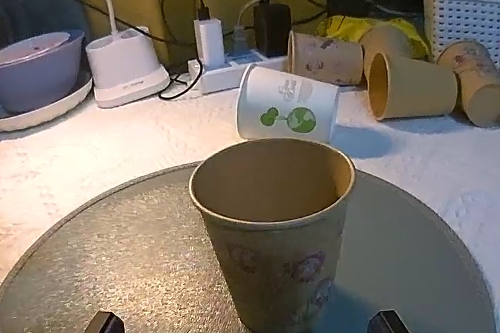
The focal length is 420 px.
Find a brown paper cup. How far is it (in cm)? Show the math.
Location: (271, 201)
Endpoints: (255, 140), (323, 307)
Size in pixels = sqrt((323 - 255)^2 + (307 - 140)^2) = 180 px
Real size ≈ 9.2 cm
Distance from the camera = focal length * real size / size in pixels = 420 * 9.2 / 180 = 21.5 cm
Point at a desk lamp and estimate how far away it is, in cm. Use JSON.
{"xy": [125, 68], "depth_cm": 52.9}
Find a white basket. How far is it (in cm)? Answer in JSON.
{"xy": [451, 19], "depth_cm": 42.9}
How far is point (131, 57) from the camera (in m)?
0.526
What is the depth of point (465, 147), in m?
0.349
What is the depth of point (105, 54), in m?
0.510
